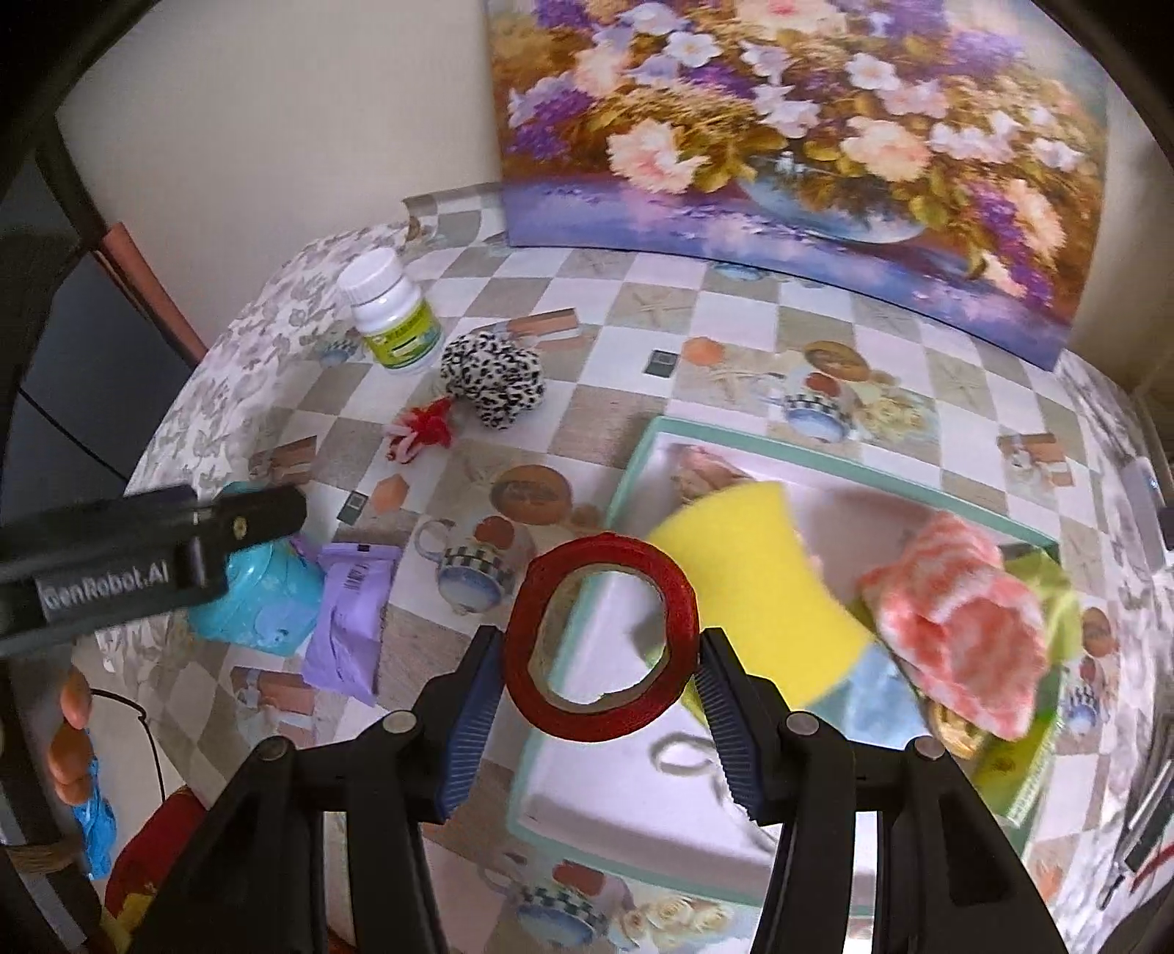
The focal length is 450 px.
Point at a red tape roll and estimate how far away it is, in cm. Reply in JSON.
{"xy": [625, 710], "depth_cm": 10.8}
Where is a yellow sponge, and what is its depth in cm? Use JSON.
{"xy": [735, 544], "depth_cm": 18.2}
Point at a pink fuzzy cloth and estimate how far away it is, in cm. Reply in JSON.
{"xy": [963, 624], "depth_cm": 14.2}
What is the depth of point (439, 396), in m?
0.328
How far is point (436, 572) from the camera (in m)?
0.263
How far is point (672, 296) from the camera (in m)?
0.341
